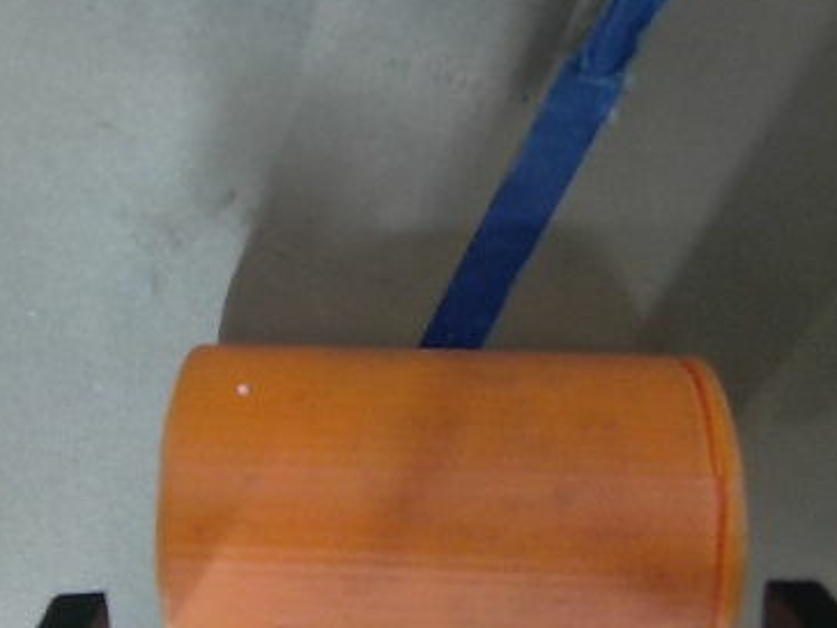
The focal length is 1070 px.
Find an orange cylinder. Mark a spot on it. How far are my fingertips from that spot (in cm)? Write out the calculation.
Where the fingertips would meet: pixel (427, 609), depth ≈ 16.0 cm
Orange cylinder: pixel (401, 500), depth ≈ 14.7 cm
Ahead = object depth − fingertip depth = 14.7 − 16.0 = -1.3 cm
Right of the fingertips ≈ -0.5 cm
Down from the fingertips ≈ -2.0 cm
Straight-line distance = √(ahead² + right² + down²) = √((-1.3)² + (-0.5)² + (-2.0)²) = 2.4 cm
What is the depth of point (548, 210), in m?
0.17
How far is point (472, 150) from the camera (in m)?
0.17
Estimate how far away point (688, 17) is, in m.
0.16
